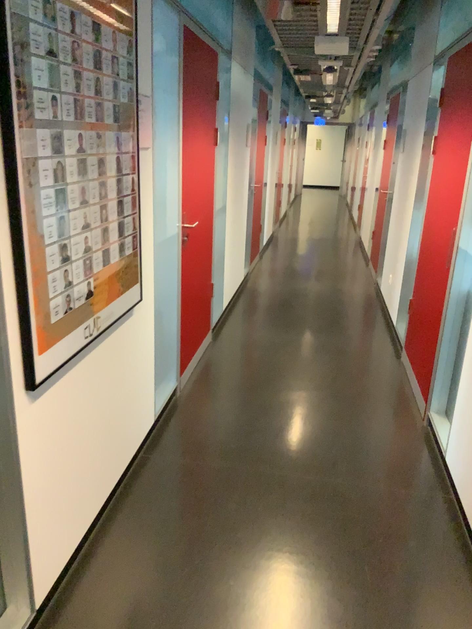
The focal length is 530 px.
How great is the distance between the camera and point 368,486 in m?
2.52

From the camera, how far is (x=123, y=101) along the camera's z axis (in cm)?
194

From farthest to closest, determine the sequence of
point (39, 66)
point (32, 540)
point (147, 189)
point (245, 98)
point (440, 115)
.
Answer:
point (245, 98) > point (440, 115) > point (147, 189) > point (32, 540) > point (39, 66)

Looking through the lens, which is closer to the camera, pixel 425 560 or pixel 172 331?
pixel 425 560

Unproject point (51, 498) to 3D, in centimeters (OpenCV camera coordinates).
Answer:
(-60, 62, 171)

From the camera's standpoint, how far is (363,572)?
1999 millimetres

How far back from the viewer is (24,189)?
135 centimetres

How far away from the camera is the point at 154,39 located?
98.7 inches

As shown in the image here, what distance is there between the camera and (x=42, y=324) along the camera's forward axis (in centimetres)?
151

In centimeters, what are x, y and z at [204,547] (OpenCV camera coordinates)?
(-12, 95, 208)

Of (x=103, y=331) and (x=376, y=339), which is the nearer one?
(x=103, y=331)

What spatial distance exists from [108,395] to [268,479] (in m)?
0.90

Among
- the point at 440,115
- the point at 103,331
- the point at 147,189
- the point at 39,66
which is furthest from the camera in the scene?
the point at 440,115

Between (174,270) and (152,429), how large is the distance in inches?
36.0

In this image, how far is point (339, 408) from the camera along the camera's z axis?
3.24 metres

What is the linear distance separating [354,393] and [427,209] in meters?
1.32

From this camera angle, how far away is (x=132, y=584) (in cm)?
189

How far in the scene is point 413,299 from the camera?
135 inches

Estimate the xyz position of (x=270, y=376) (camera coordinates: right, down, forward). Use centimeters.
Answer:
(25, 48, 366)

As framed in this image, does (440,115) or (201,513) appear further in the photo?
(440,115)

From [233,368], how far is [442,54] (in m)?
2.51

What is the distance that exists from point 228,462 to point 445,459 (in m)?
1.08

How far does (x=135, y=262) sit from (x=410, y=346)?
192 cm
